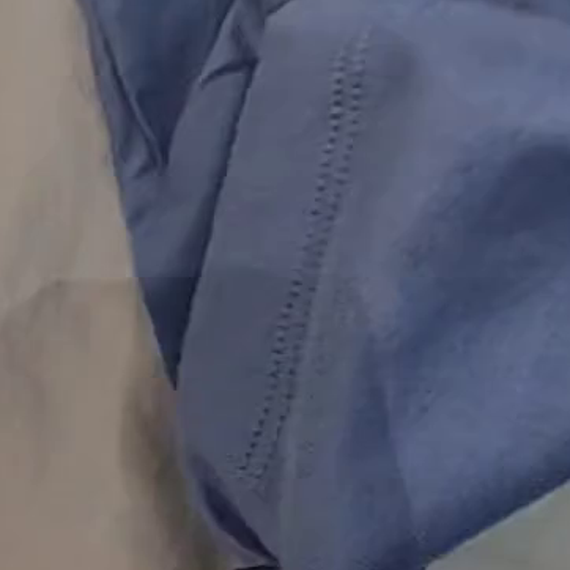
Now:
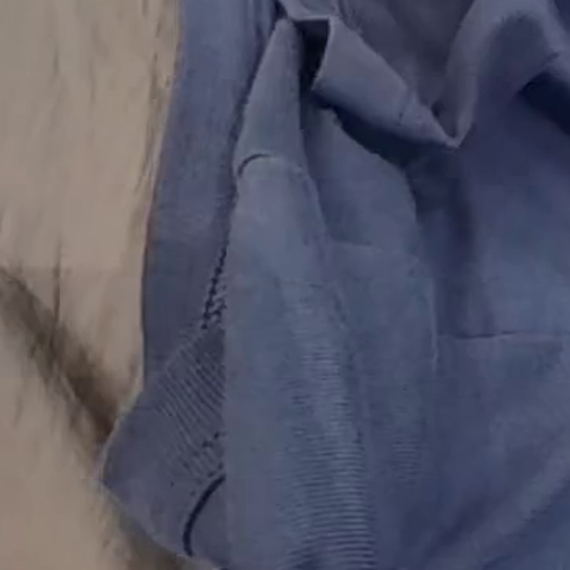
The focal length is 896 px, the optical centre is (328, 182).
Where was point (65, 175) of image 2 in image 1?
out of view
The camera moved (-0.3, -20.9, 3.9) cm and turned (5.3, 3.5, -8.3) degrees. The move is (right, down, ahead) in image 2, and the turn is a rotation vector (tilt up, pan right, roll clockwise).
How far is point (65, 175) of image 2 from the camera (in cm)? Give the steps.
Same point in image 1: out of view, so can't triangulate
Estimated depth ≈ 22.2 cm
